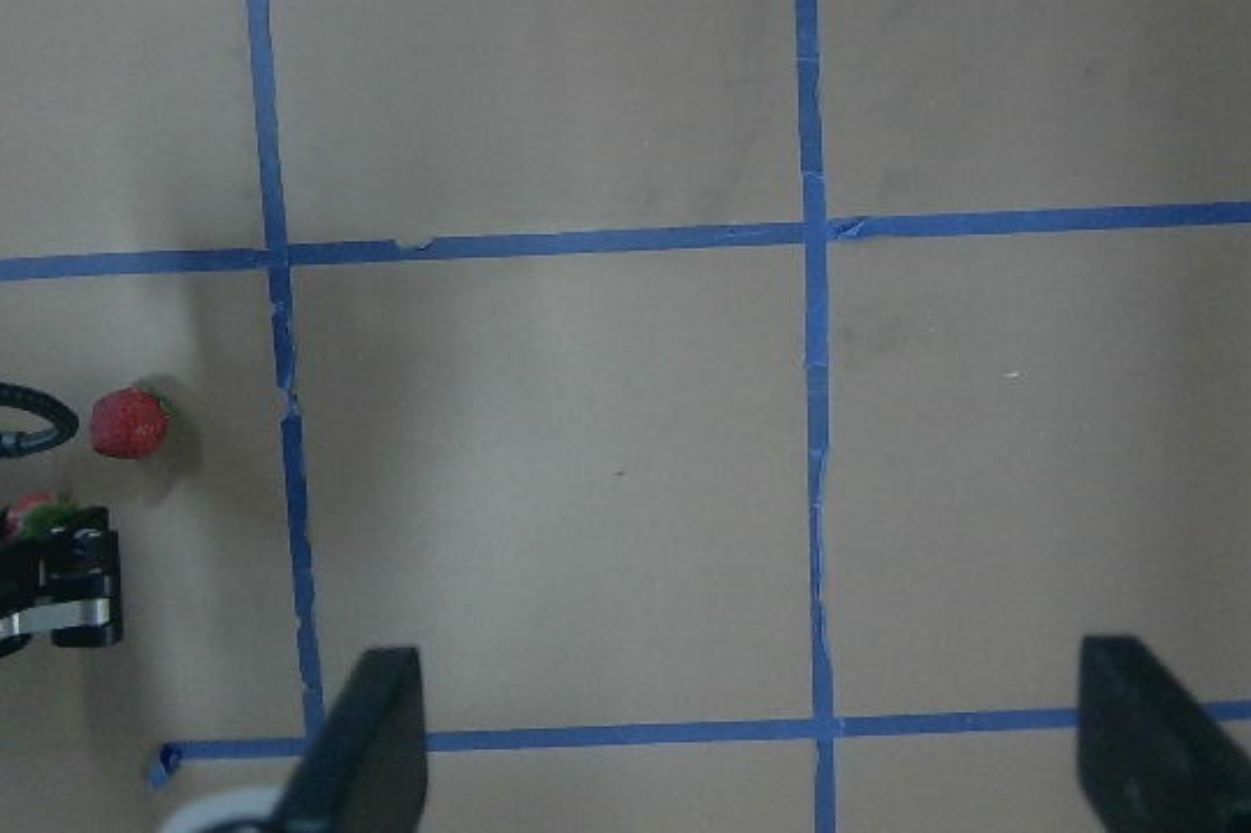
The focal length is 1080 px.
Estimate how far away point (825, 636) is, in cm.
50.5
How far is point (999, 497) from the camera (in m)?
0.497
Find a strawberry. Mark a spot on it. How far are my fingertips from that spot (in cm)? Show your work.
Where the fingertips would meet: pixel (744, 668), depth ≈ 16.0 cm
Strawberry: pixel (131, 416), depth ≈ 46.7 cm
Ahead = object depth − fingertip depth = 46.7 − 16.0 = 30.7 cm
Right of the fingertips ≈ -24.3 cm
Down from the fingertips ≈ 0.1 cm
Straight-line distance = √(ahead² + right² + down²) = √(30.7² + (-24.3)² + 0.1²) = 39.2 cm
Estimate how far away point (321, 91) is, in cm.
48.1
